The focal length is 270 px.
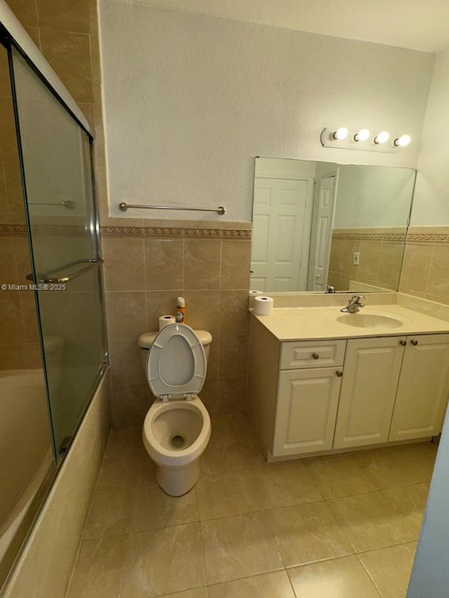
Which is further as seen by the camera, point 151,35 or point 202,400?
point 202,400

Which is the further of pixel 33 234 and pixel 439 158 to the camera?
pixel 439 158

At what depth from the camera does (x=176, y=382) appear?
1.58 meters

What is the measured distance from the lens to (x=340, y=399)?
1.57m

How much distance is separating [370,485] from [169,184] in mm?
2064

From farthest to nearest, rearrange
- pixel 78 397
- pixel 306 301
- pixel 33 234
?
pixel 306 301
pixel 78 397
pixel 33 234

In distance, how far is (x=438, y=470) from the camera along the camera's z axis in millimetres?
493

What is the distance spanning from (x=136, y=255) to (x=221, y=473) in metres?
1.37

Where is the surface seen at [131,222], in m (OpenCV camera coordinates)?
(-0.56, -0.46, 1.56)

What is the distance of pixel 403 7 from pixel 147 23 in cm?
132

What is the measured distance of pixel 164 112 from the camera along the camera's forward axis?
147 centimetres

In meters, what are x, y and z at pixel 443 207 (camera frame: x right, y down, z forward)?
(1.40, -0.59, 1.73)

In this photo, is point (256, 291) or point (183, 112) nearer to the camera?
point (183, 112)

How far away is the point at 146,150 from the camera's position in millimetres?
1502

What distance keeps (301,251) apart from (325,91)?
986mm

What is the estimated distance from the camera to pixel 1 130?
51.3 inches

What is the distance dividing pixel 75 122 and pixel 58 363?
1.11 meters

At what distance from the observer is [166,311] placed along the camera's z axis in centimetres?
176

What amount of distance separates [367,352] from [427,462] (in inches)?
34.0

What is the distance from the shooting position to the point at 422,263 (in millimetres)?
1863

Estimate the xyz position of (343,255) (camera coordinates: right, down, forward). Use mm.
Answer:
(859, -322, 1963)

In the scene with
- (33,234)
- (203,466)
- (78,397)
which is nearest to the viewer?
(33,234)

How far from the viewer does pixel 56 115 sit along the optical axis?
104 centimetres
